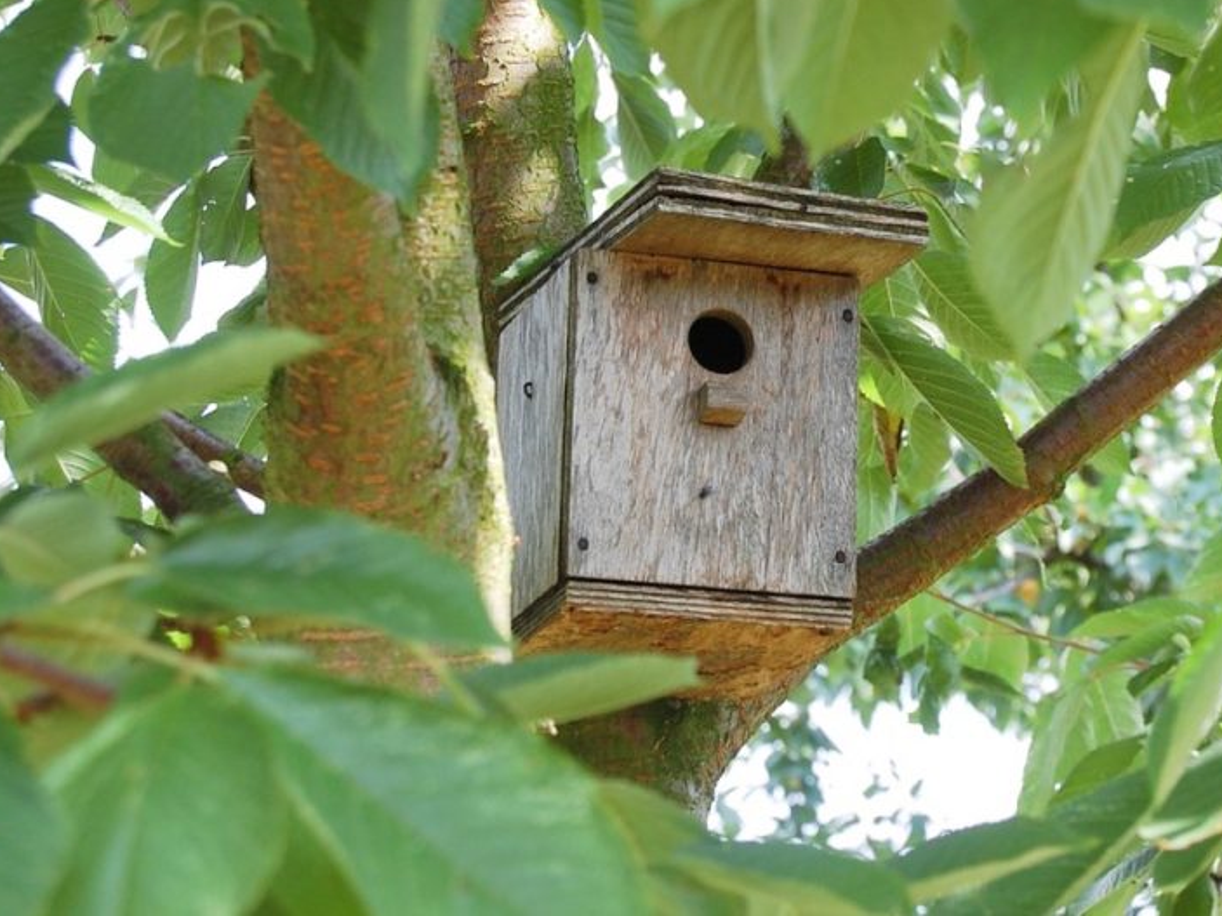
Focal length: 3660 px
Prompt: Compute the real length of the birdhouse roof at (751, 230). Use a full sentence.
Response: Taking its longest dimension, the birdhouse roof at (751, 230) measures about 0.24 metres.

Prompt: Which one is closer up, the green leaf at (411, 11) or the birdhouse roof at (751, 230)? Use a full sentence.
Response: Of the green leaf at (411, 11) and the birdhouse roof at (751, 230), the one in front from the camera's view is the green leaf.

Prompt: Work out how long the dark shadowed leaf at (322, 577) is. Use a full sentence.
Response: Taking its longest dimension, the dark shadowed leaf at (322, 577) measures about 0.11 metres.

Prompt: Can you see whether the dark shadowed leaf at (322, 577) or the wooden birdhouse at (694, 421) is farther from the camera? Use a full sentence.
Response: Of the pair the dark shadowed leaf at (322, 577) and the wooden birdhouse at (694, 421), the one farther out is the wooden birdhouse.

